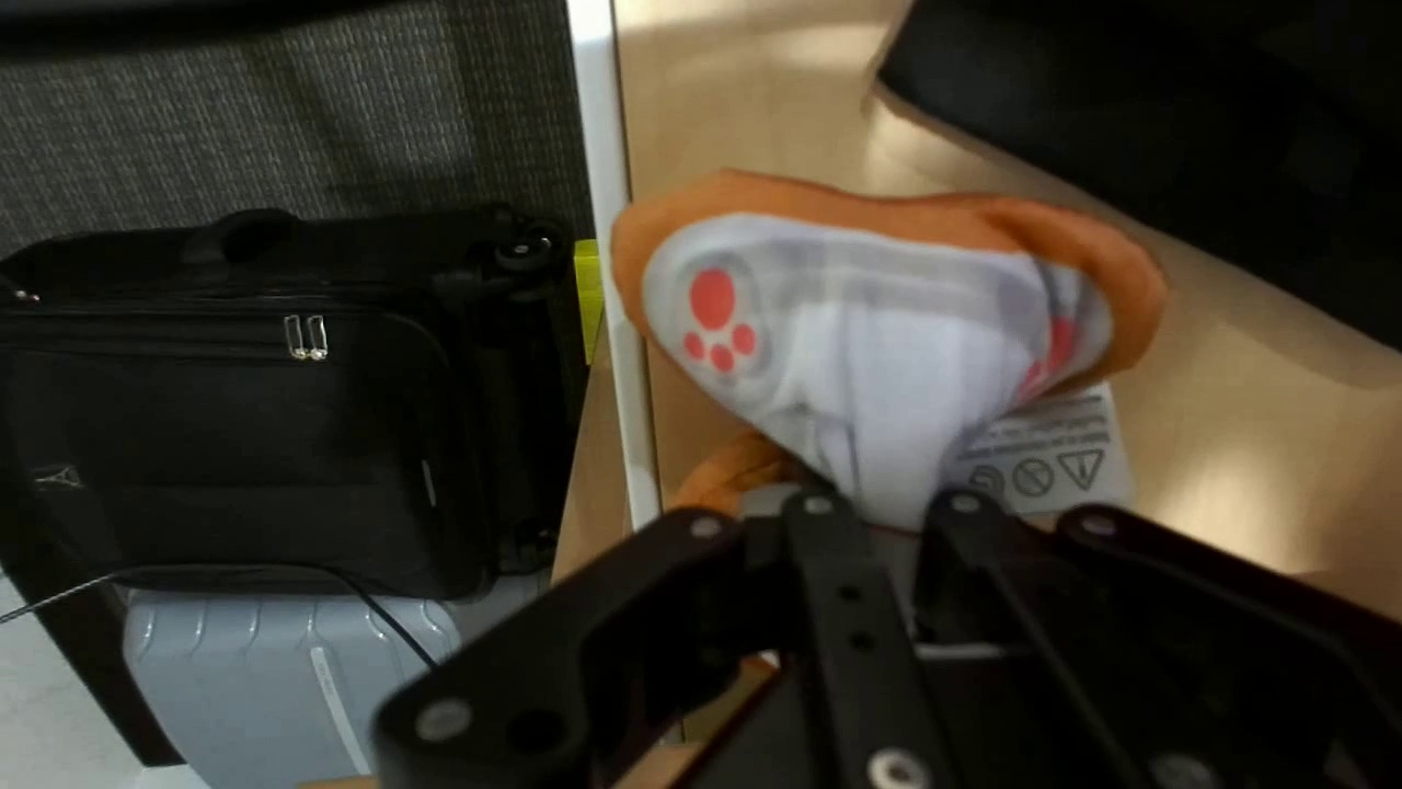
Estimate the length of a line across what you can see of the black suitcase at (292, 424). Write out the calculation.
Real span ≈ 35.1 cm
Endpoints: (287, 214), (296, 564)
Span in the image = √((296 − 287)² + (564 − 214)²) = 350 px
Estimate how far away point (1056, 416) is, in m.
0.153
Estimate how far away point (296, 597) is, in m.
0.895
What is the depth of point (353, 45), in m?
0.786
